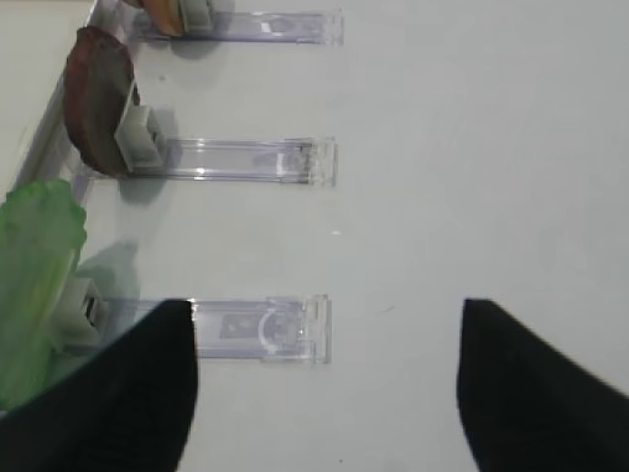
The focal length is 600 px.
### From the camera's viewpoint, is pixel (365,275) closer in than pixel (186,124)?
yes

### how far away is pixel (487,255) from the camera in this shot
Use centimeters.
37 cm

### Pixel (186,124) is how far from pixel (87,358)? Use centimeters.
18 cm

